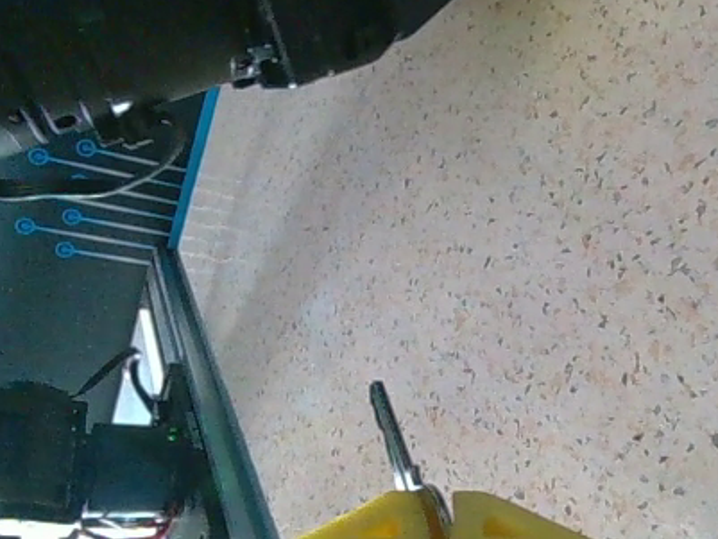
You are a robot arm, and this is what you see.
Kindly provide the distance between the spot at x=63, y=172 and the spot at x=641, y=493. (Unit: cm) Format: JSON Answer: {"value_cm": 68.3}
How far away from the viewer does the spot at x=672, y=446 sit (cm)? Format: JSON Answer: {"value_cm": 16.0}
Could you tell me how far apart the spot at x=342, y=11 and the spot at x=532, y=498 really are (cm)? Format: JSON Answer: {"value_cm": 14.4}
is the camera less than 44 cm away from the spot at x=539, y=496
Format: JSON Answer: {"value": true}
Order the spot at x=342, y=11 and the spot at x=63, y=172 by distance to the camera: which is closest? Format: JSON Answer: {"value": "spot at x=342, y=11"}
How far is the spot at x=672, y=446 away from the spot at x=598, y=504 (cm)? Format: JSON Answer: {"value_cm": 2.8}
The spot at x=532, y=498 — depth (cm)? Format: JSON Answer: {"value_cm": 20.0}
